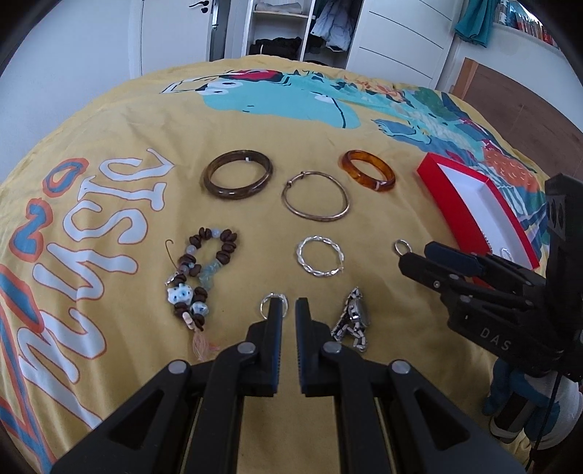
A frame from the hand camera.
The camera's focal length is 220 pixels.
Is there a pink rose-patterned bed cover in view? no
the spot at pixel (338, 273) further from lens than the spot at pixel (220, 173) no
